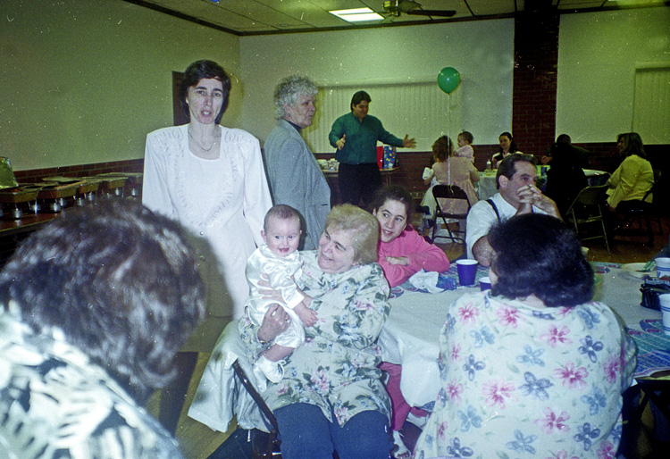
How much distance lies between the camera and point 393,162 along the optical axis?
323 inches

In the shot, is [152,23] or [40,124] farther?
[152,23]

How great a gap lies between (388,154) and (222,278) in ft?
19.7

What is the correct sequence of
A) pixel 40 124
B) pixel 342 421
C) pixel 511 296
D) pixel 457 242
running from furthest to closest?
pixel 457 242
pixel 40 124
pixel 342 421
pixel 511 296

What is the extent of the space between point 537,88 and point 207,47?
5.73 m

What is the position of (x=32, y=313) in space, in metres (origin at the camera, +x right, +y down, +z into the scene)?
(-0.38, 0.11, 0.65)

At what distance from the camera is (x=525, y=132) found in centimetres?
903

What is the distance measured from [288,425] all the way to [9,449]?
1.32 metres

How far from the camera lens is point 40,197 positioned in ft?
14.9

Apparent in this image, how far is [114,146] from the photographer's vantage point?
6734mm

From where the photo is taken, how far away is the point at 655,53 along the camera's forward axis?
8477 millimetres

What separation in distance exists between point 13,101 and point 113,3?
6.75ft

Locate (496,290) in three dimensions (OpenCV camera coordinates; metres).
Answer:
(0.45, 0.17, 1.45)

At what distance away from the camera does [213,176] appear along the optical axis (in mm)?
2354

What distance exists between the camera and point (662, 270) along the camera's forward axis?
219 cm

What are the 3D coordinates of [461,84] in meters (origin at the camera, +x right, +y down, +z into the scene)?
(2.26, -2.60, 9.29)

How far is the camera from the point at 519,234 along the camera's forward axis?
1415 millimetres

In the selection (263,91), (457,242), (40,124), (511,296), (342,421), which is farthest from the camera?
(263,91)

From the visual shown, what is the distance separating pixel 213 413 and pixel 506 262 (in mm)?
1120

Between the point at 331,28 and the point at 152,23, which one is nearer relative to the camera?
the point at 152,23

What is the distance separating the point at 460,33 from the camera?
30.2 feet

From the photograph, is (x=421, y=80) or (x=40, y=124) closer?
(x=40, y=124)

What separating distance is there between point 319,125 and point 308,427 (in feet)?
29.3
